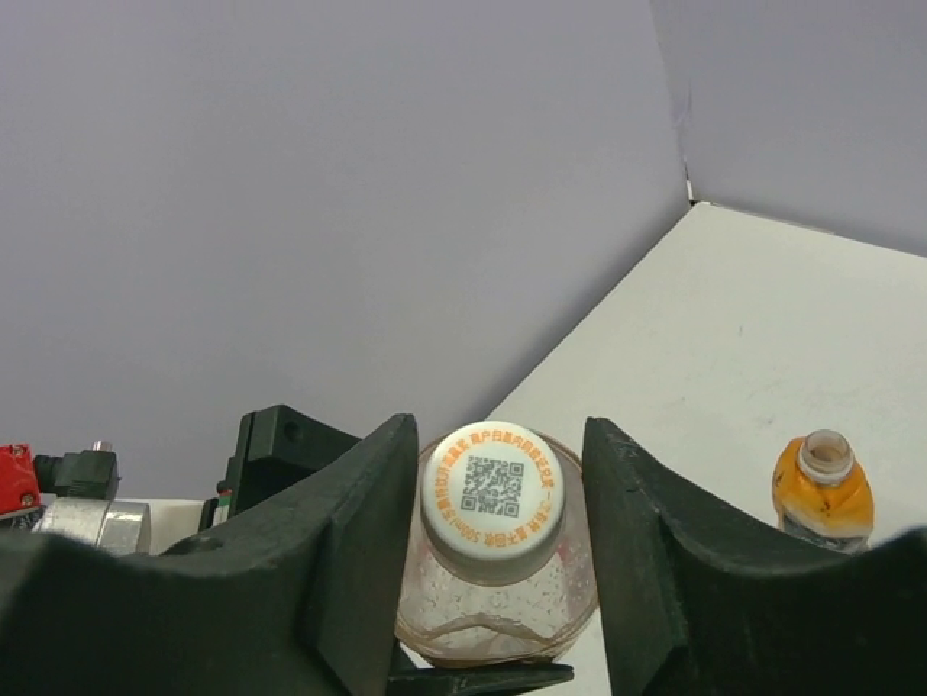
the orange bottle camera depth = 39.4cm
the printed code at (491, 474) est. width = 1.1cm
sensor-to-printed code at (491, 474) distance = 12.9cm
